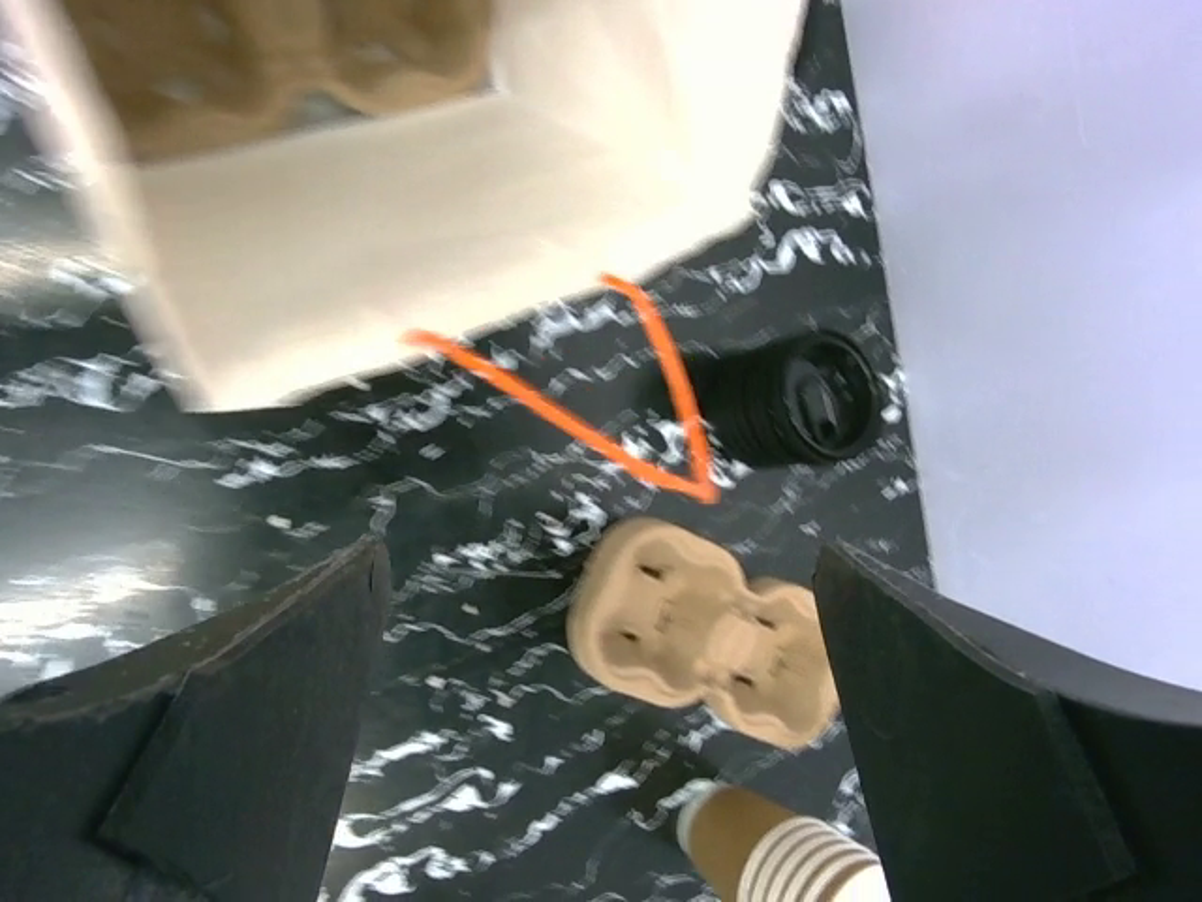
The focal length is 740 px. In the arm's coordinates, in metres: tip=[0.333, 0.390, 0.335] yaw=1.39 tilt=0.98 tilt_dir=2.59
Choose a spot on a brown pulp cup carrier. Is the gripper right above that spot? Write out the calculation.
Brown pulp cup carrier: pixel (669, 628)
Where the gripper would land: (348, 499)
Error right in the image ≈ 0.203 m
Error up in the image ≈ -0.091 m
Image right, in the arm's axes = (cos(yaw), sin(yaw)) = (cos(1.39), sin(1.39)) = (0.180, 0.984)
Image up, in the arm's axes = (-sin(yaw), cos(yaw)) = (-0.984, 0.180)
Move = error right · image right + error up · image up = 0.203 · (0.180, 0.984) + (-0.091) · (-0.984, 0.180) = (0.126, 0.183) m
Goal = tip + move = (0.333, 0.390) + (0.126, 0.183) = (0.459, 0.573) m
Distance to move = √(0.126² + 0.183²) = 0.222 m
Lined up (within 0.02 m)? 0.222 ≥ 0.02, so no
